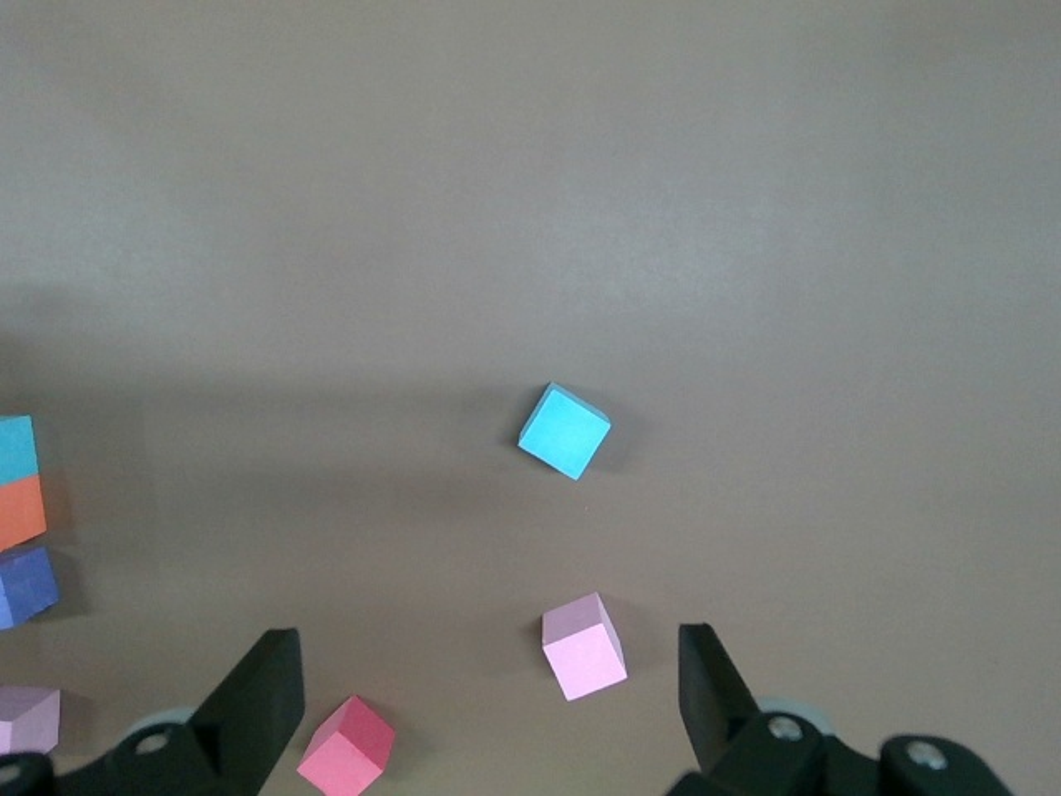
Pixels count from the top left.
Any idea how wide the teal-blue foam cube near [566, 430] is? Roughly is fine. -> Looks like 0.06 m.
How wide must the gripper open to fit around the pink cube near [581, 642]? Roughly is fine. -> 0.07 m, roughly.
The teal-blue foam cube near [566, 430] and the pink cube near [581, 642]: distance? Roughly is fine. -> The distance is about 0.19 m.
